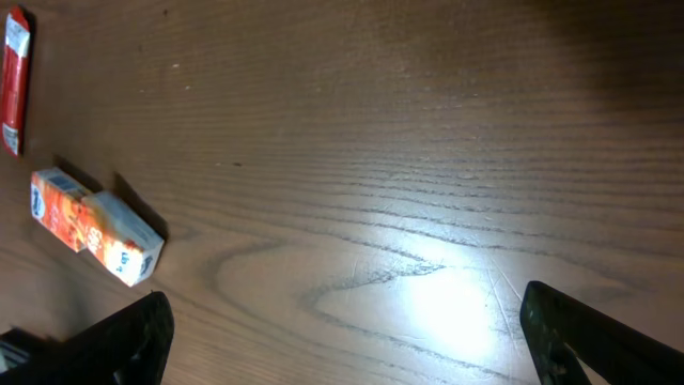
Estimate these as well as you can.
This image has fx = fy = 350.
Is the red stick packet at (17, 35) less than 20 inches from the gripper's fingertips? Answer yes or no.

Yes.

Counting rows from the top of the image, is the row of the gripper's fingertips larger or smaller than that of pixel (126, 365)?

Smaller.

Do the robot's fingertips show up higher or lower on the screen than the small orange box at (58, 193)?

Lower.

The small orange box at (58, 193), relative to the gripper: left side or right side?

left

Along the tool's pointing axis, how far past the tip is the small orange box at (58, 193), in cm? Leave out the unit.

21

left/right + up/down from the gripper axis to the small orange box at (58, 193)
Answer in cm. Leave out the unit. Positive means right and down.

[-26, 6]

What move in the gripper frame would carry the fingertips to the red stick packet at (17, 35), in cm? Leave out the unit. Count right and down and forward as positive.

[-29, -7, 26]

